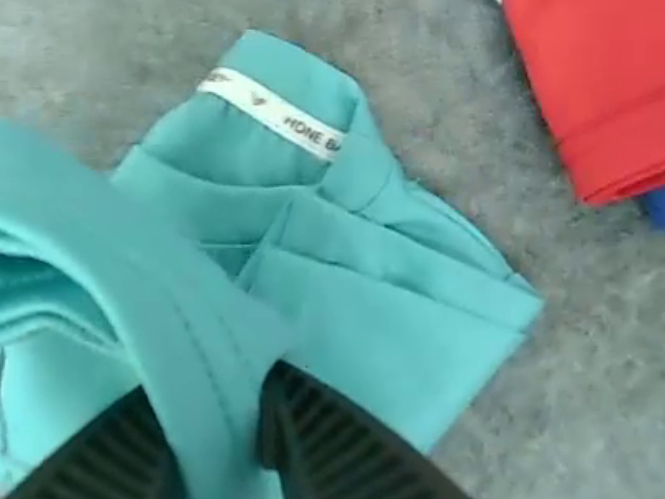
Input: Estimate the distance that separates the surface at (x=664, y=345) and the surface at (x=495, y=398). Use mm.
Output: 51 mm
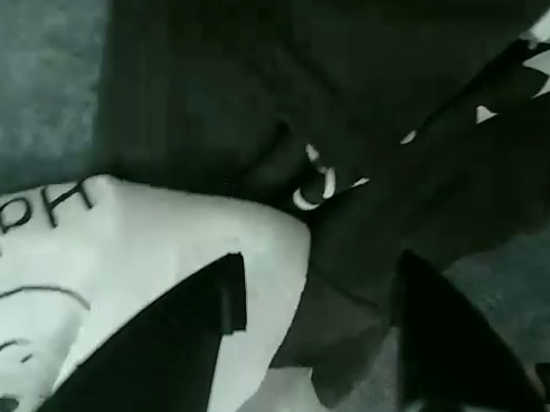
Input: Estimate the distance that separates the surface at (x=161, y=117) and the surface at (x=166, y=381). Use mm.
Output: 97 mm
